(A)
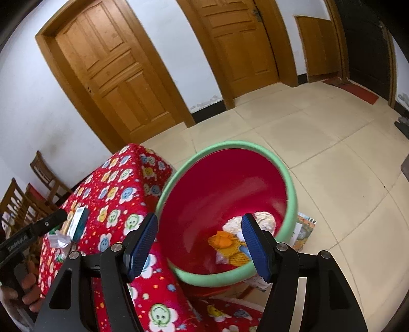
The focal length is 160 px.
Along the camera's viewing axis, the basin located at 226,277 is 5.7 inches out.
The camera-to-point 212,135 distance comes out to 51.9 inches.
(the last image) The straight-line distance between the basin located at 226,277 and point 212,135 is 49.6 inches.
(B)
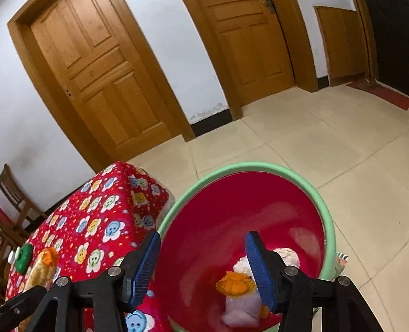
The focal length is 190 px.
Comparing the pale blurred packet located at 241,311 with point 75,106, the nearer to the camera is the pale blurred packet located at 241,311.
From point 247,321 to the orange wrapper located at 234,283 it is 3.4 inches.
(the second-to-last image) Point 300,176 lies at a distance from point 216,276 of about 31.8 inches.
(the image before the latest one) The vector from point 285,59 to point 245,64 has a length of 19.5 inches.
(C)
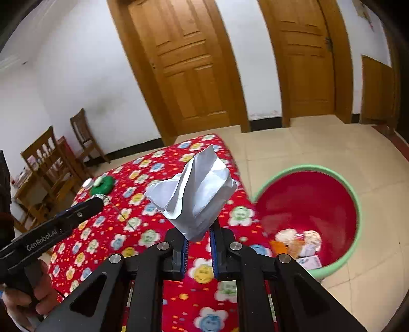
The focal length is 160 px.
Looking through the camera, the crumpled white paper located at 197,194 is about 3.3 inches away.
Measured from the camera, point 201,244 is 8.5 inches away.
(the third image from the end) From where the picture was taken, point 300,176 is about 29.6 inches away.
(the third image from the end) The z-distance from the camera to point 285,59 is 48.4 inches.
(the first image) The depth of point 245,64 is 55.0 inches.
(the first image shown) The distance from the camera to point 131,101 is 56.5 inches.
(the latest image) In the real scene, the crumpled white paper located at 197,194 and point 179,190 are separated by 0.4 inches, point to point.
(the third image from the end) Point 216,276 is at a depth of 5.8 inches.
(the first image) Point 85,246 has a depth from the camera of 9.0 inches.
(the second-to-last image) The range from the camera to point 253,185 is 10.9 inches.
